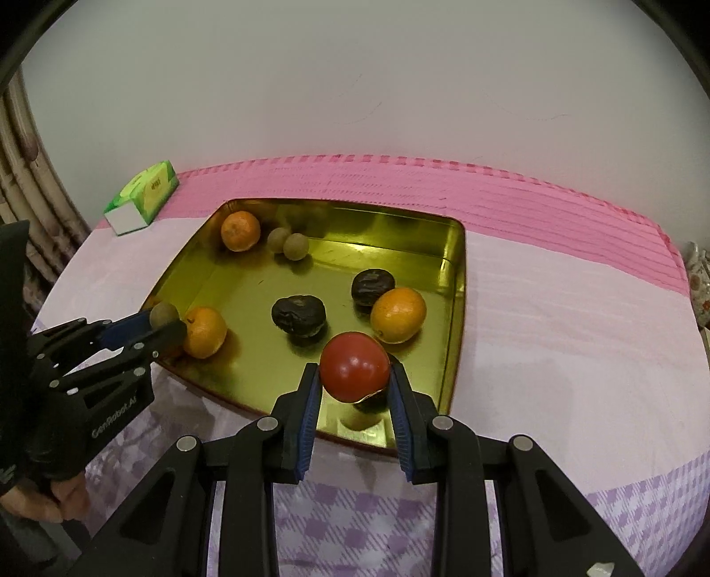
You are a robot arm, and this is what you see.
Operator: the depth at the red tomato near (355, 366)? (in cm)
Robot: 10.7 cm.
Operator: Which sits in front relative to the camera, the point at (376, 129) or the point at (510, 503)?
Robot: The point at (510, 503).
Operator: is the point at (189, 176) further away than 60 cm from cam
True or false?
Robot: False.
Operator: is the point at (386, 468) further away than 34 cm from cam
True or false?
Robot: False.
Operator: Tell me the distance from the camera to the point at (206, 322). (in cm)
Robot: 18.6 cm.
Operator: So is the point at (545, 354) further from the camera than 10 cm, would you say? True or false?
Robot: True.
Operator: Tell me the distance from the camera to the point at (260, 201). (in cm)
Robot: 24.5 cm.
Operator: I'm wondering how far the red tomato near (355, 366) is from the point at (206, 322). (in cm)
Robot: 13.8 cm.
